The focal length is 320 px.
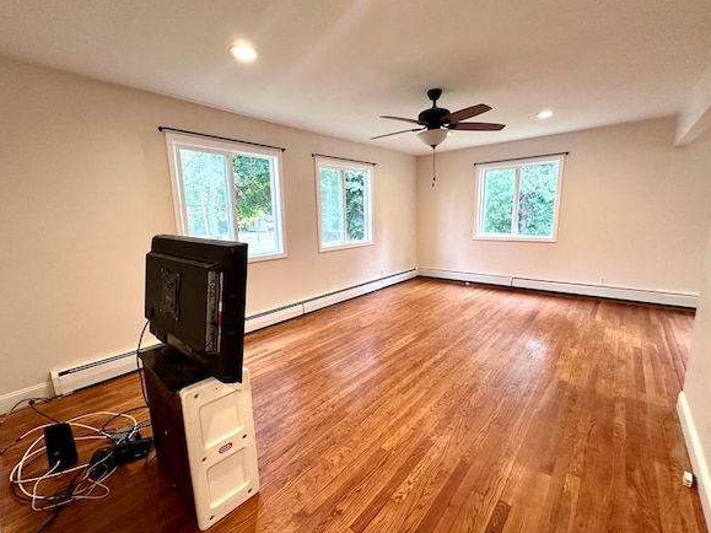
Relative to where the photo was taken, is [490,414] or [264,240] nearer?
[490,414]

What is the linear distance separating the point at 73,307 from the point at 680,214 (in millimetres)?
6682

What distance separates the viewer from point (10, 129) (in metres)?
2.19

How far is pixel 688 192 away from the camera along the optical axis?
13.4 feet

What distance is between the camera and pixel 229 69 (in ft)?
8.08

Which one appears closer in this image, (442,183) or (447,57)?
(447,57)

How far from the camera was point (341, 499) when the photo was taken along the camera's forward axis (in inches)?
60.8

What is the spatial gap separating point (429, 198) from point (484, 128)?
3.36m

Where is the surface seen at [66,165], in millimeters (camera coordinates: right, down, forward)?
(-2214, -776, 2437)

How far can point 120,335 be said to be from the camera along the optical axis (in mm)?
2813

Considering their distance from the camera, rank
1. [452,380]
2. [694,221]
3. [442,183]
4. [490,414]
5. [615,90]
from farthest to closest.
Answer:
[442,183] > [694,221] > [615,90] > [452,380] > [490,414]

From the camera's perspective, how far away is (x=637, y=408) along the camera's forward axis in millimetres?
2237

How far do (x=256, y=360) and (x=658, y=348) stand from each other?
12.8ft

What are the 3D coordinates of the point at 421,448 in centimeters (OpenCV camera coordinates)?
(39, 107, 188)

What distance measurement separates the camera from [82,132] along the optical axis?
2.50 meters

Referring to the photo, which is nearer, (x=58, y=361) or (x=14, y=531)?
(x=14, y=531)

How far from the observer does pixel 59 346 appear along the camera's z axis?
97.9 inches

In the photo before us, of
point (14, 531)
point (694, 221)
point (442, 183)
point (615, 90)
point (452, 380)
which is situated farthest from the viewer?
point (442, 183)

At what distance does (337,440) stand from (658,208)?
5.06 meters

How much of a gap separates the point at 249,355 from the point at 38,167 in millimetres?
2191

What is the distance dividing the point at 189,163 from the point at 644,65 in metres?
4.04

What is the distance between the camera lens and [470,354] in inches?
122

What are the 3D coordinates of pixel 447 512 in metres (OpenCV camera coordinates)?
(0.42, 1.14, 1.48)
